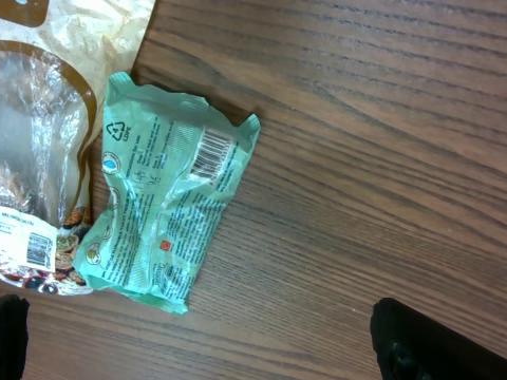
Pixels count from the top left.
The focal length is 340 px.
In the camera picture, the vertical way to aim at the teal plastic packet at pixel (176, 151) is up.
Ignoring sideways offset, the white barcode label at pixel (15, 235) is ahead of the fingertips along the gripper's pointing direction by 10.4 cm.
The sideways correction needed to align the end effector with the teal plastic packet at pixel (176, 151) is 1.6 cm left.
The left-right offset of the white barcode label at pixel (15, 235) with respect to the end effector is 11.8 cm left.
From where the picture was taken, the teal plastic packet at pixel (176, 151) is about 16.9 cm away.
